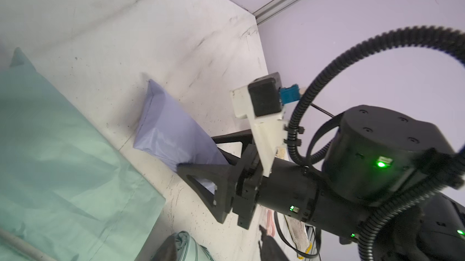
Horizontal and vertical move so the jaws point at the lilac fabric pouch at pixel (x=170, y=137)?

Left 6 centimeters and up 0 centimeters

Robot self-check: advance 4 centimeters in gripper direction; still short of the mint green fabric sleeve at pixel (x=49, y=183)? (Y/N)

Y

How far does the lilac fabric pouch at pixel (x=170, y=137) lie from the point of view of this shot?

20 centimeters

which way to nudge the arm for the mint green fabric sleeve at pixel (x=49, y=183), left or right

Left

